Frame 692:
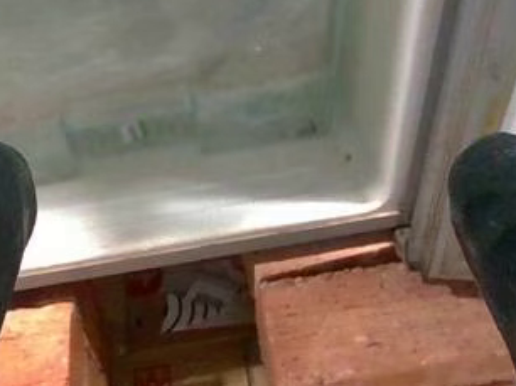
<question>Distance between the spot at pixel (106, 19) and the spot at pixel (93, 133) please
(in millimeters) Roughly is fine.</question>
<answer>About 117 mm.</answer>
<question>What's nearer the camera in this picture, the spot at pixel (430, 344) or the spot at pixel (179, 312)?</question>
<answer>The spot at pixel (430, 344).</answer>
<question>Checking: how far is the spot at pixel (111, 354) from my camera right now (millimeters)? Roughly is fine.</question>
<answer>About 739 mm.</answer>
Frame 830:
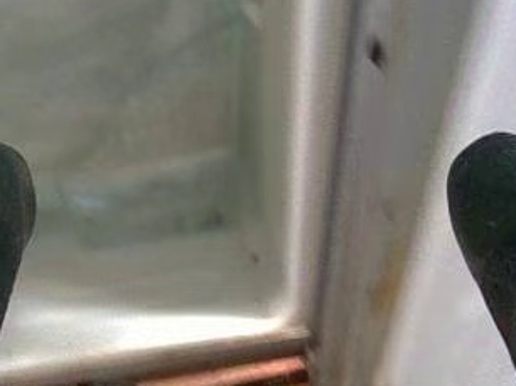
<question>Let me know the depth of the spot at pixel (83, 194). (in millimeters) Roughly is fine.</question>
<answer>About 473 mm.</answer>
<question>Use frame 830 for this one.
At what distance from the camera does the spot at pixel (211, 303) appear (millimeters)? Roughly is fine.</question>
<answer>About 484 mm.</answer>
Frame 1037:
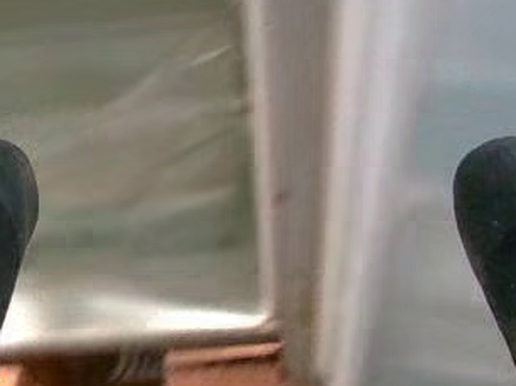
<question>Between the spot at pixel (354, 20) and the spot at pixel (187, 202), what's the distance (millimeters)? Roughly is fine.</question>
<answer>About 459 mm.</answer>
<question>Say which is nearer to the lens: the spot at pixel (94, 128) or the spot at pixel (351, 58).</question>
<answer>The spot at pixel (351, 58).</answer>
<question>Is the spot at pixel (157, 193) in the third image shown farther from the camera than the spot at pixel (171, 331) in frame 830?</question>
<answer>Yes.</answer>
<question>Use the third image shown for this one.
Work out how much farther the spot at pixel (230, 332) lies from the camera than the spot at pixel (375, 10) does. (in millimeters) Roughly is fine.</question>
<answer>About 472 mm.</answer>
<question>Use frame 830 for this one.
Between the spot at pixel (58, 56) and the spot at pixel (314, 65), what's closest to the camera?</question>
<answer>The spot at pixel (314, 65).</answer>
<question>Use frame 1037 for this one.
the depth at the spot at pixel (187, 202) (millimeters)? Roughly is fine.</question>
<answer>About 677 mm.</answer>
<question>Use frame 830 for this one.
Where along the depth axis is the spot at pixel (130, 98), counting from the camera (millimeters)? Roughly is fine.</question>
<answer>About 417 mm.</answer>
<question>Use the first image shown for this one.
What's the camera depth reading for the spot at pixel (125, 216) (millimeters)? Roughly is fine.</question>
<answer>About 565 mm.</answer>
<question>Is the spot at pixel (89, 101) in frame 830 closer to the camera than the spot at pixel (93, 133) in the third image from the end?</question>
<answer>Yes.</answer>
